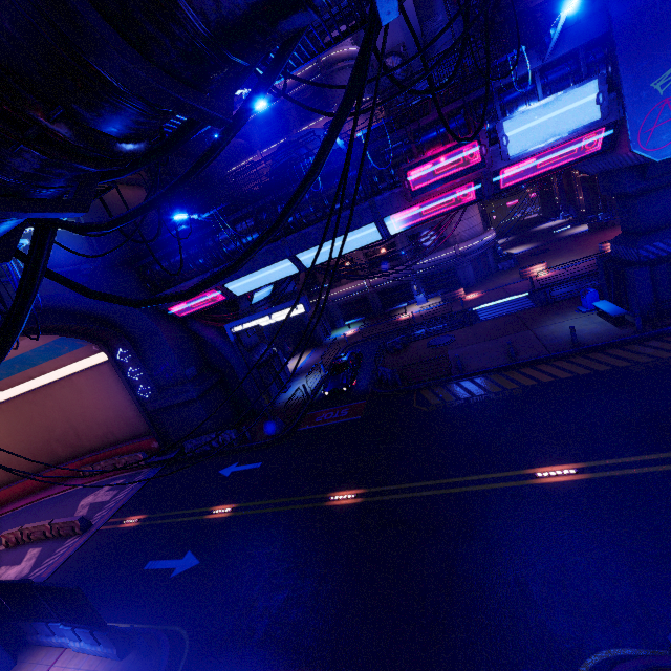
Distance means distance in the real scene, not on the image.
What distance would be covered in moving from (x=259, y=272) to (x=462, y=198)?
1120 cm

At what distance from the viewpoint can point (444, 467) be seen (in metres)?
12.8

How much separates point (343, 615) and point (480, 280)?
3407 centimetres

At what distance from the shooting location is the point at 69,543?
59.1 ft

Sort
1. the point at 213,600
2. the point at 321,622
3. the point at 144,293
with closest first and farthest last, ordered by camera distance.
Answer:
the point at 321,622, the point at 213,600, the point at 144,293

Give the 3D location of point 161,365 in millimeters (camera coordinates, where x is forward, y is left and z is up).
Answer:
(22281, 11524, -1984)

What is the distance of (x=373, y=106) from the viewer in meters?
3.11

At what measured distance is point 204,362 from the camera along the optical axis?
24.0 meters

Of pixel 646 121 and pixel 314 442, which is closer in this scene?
pixel 646 121

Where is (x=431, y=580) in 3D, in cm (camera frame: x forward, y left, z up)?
(909, -260, -664)

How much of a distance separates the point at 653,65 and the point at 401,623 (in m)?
19.7

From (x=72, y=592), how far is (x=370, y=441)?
11.6 m

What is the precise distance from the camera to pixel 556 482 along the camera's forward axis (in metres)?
10.4

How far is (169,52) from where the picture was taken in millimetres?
2154

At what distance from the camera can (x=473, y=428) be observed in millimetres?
14305

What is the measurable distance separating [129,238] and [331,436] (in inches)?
578

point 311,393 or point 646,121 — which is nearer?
point 646,121

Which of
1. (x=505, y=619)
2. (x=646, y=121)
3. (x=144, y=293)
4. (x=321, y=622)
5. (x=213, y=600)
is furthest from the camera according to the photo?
(x=144, y=293)

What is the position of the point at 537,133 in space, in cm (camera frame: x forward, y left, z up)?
(1337, -804, 804)

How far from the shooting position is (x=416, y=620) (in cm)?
833

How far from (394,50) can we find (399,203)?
35.2 m

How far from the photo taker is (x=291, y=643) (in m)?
8.94

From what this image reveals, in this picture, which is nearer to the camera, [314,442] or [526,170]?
[526,170]
